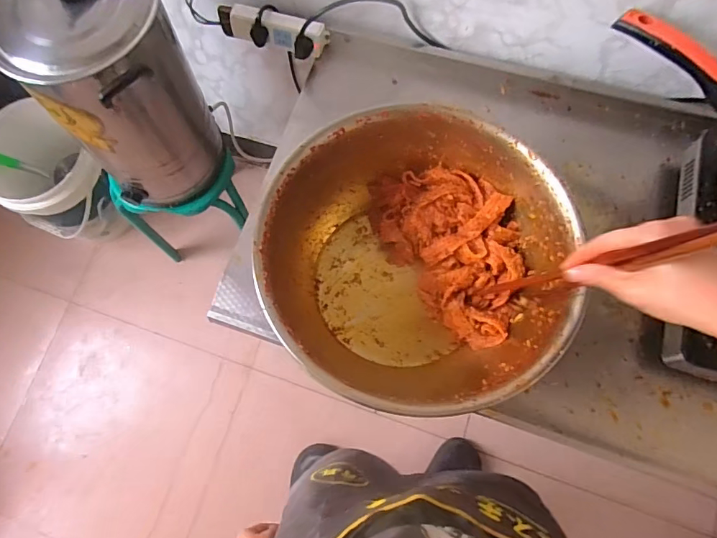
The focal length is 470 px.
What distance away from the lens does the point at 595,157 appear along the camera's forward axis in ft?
2.763

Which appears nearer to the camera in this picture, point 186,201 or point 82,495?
point 186,201

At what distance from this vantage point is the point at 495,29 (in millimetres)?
820

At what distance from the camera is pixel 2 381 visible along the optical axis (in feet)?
4.305

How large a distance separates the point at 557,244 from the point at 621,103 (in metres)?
0.406

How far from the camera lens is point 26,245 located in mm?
1436

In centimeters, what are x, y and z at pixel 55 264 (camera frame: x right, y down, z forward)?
(-101.1, -1.5, 143.3)

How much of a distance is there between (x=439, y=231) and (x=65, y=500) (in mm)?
1342

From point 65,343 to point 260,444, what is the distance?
27.49 inches

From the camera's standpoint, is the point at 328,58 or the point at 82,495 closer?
the point at 328,58

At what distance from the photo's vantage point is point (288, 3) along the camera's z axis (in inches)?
35.10

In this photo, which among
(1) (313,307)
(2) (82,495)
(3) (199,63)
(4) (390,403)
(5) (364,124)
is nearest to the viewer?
(4) (390,403)

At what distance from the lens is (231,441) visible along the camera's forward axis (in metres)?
1.312

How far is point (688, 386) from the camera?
725 mm

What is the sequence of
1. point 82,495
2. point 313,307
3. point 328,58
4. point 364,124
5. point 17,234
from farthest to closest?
point 17,234 > point 82,495 > point 328,58 > point 313,307 > point 364,124

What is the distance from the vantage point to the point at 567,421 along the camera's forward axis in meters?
0.696

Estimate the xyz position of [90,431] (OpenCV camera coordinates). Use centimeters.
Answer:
(-81.8, 49.2, 131.3)

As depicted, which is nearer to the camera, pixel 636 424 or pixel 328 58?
pixel 636 424

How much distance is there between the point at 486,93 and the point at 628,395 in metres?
0.548

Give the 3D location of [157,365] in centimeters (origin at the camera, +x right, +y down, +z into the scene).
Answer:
(-62.7, 29.8, 137.2)

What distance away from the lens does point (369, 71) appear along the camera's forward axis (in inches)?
36.28

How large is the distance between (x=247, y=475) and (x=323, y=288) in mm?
837

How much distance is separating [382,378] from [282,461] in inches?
30.71
